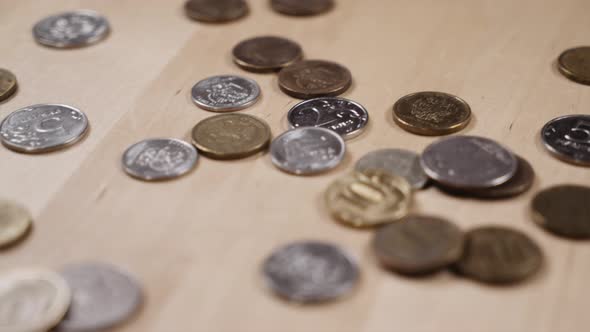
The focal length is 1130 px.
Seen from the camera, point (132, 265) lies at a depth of 27.5 cm.
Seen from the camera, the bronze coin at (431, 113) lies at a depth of 32.5 cm.
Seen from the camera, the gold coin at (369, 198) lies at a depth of 28.9 cm.
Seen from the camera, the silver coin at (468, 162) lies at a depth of 29.9 cm.
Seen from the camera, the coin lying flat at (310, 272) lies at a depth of 26.9 cm.
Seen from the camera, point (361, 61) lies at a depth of 36.1 cm.
